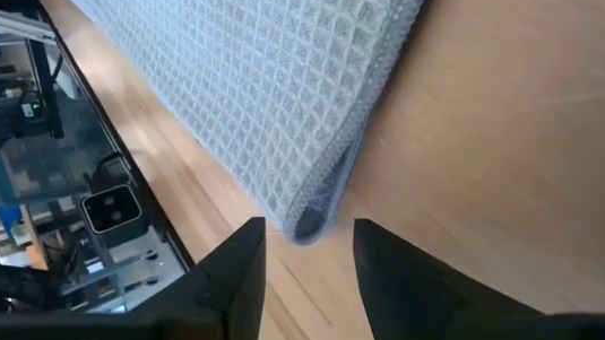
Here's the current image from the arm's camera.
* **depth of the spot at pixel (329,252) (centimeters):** 15.6
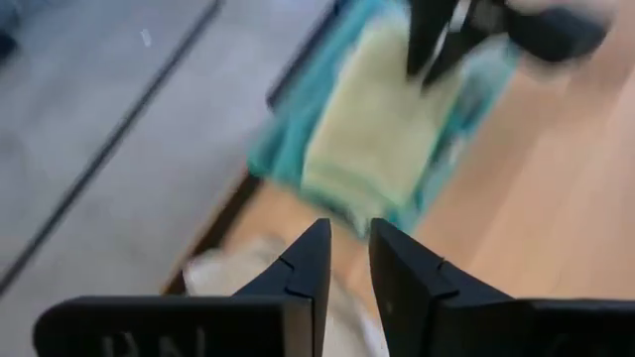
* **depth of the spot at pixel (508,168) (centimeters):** 34.0
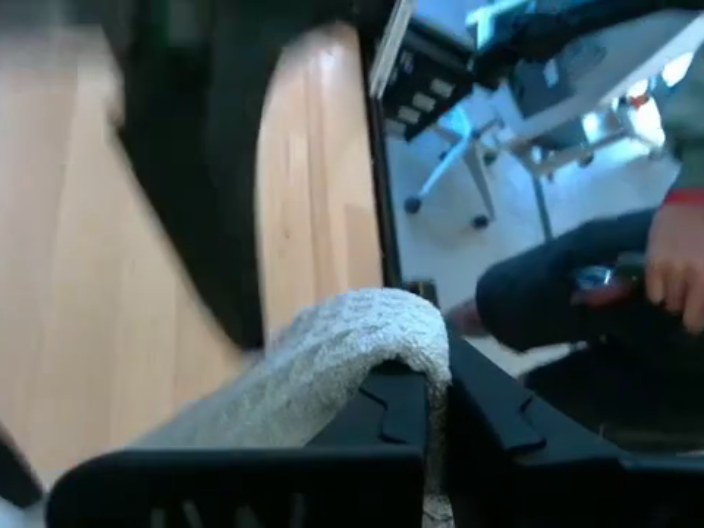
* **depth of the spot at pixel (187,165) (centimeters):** 13.0
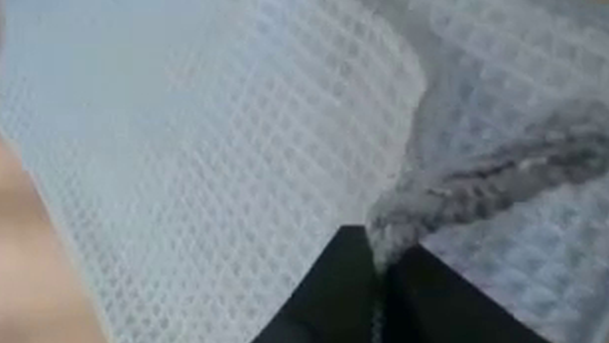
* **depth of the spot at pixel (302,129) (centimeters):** 21.7
